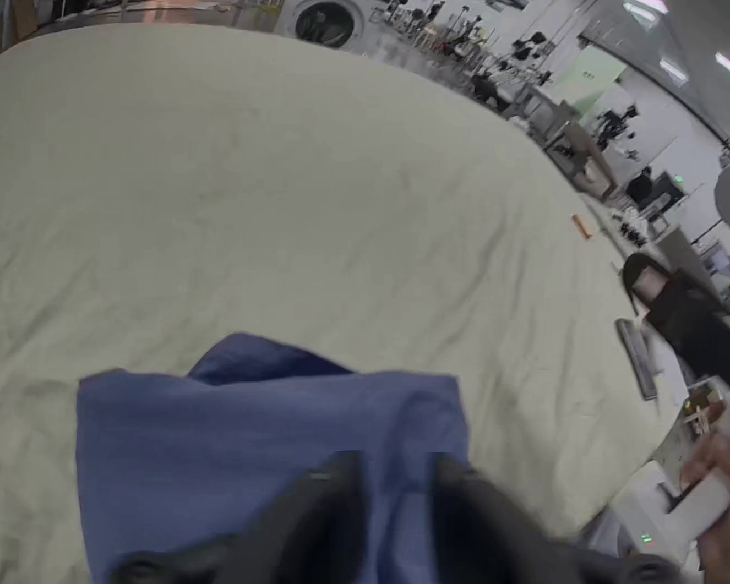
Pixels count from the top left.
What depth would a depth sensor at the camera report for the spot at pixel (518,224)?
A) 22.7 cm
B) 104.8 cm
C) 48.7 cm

C

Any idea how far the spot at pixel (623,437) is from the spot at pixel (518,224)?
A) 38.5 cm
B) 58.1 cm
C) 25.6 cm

A

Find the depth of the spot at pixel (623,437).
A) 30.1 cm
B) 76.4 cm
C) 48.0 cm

A

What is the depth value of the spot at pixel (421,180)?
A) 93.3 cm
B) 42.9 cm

B

